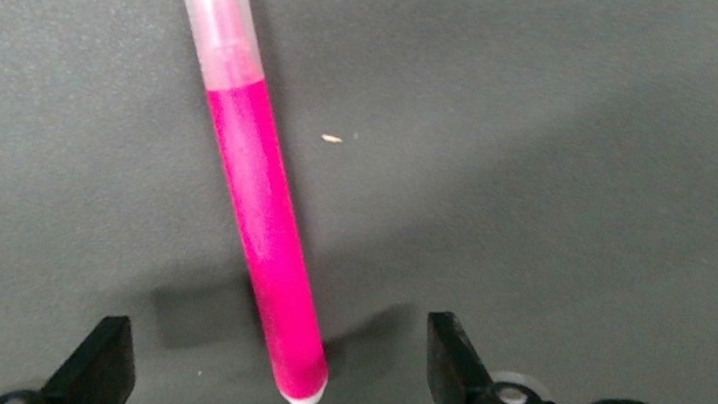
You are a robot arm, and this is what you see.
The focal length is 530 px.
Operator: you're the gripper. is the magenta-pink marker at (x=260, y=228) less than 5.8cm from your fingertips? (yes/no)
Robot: yes
